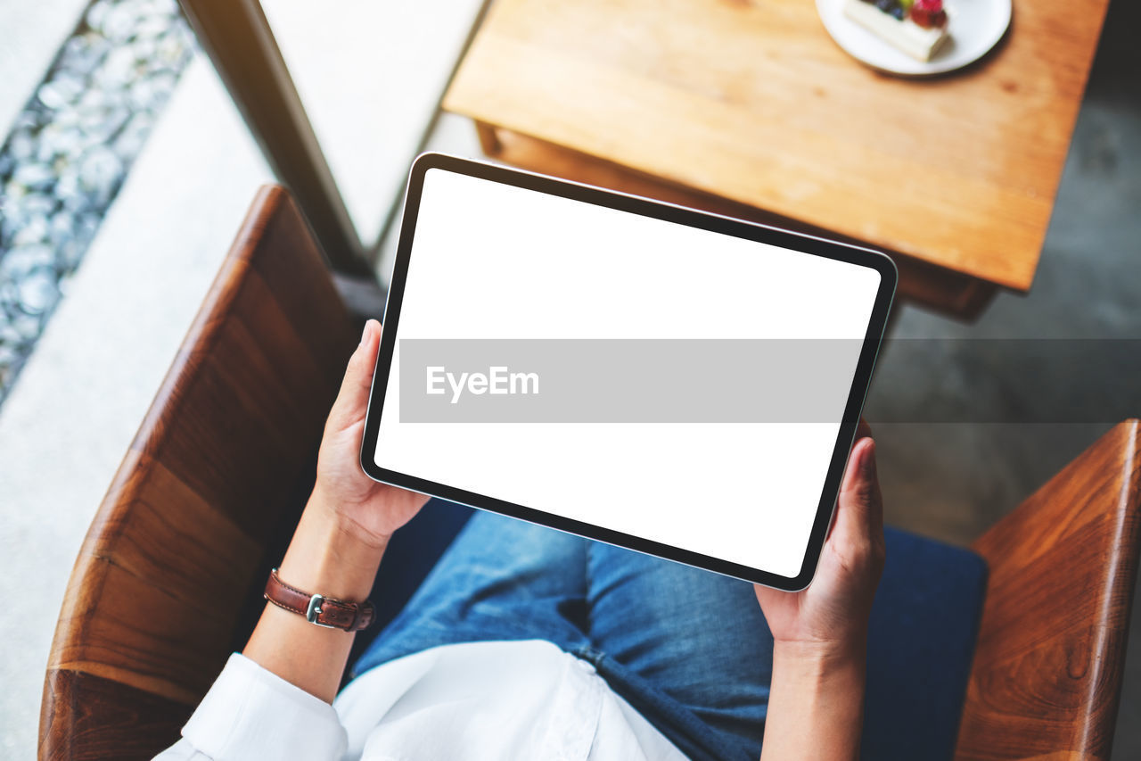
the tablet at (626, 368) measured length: 24 cm.
